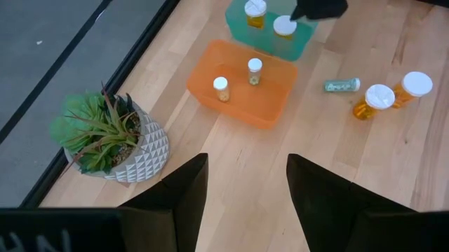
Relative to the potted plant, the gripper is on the right.
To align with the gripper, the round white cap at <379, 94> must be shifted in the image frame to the left.
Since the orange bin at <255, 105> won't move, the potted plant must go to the right in the image to meet it.
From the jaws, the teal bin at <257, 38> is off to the right as seen in the photo.
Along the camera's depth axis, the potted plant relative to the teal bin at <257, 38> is closer.
